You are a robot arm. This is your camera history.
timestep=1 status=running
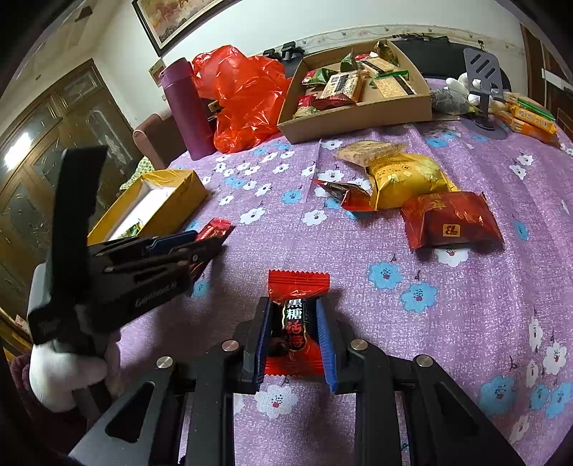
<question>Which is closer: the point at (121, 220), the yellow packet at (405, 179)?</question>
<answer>yellow packet at (405, 179)</answer>
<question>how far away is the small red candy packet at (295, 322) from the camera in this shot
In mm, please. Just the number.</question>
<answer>108</answer>
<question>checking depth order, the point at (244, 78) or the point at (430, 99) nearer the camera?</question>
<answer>point at (430, 99)</answer>
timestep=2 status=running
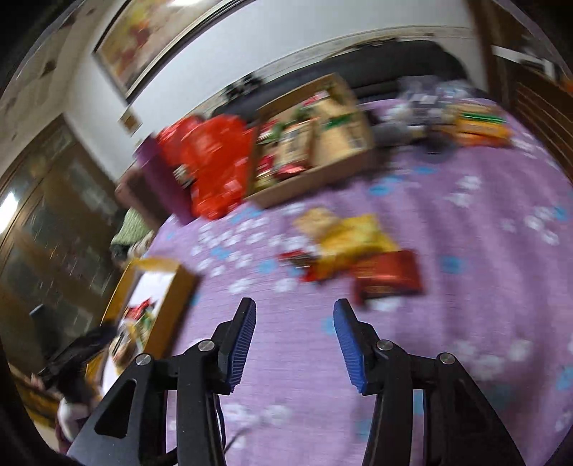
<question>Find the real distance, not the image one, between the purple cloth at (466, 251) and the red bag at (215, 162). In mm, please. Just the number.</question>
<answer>404</answer>
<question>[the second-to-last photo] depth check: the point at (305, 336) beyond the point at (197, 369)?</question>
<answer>yes</answer>
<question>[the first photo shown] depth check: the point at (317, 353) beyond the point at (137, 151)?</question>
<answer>no</answer>
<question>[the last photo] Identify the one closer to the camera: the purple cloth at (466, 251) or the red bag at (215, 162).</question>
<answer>purple cloth</answer>
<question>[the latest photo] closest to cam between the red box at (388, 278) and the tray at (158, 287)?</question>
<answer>red box</answer>
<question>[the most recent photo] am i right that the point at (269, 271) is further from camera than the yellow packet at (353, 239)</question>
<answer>yes</answer>
